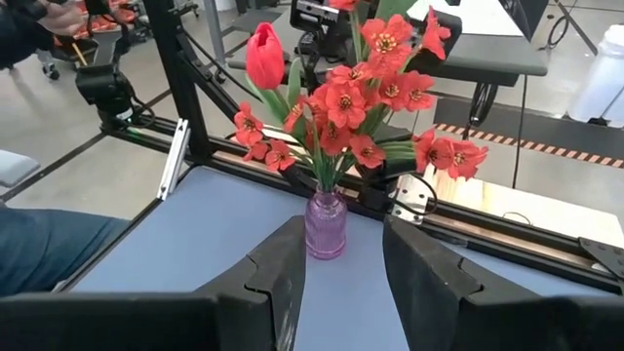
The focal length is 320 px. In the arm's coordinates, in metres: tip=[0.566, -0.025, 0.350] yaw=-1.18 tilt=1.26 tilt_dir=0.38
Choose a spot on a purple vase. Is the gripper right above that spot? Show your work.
Purple vase: at (327, 224)
Spot straight below the gripper: below the image
Error right in the image ≈ 0.014 m
Error up in the image ≈ 0.230 m
Image right, in the arm's axes = (cos(yaw), sin(yaw)) = (cos(-1.18), sin(-1.18)) = (0.381, -0.925)
Image up, in the arm's axes = (-sin(yaw), cos(yaw)) = (0.925, 0.381)
Move = error right × image right + error up × image up = 0.014 × (0.381, -0.925) + 0.230 × (0.925, 0.381) = (0.218, 0.075) m
Goal = tip + move = (0.566, -0.025) + (0.218, 0.075) = (0.784, 0.050) m
Distance to move = √(0.218² + 0.075²) = 0.231 m
Lined up (within 0.02 m)? 0.231 ≥ 0.02, so no
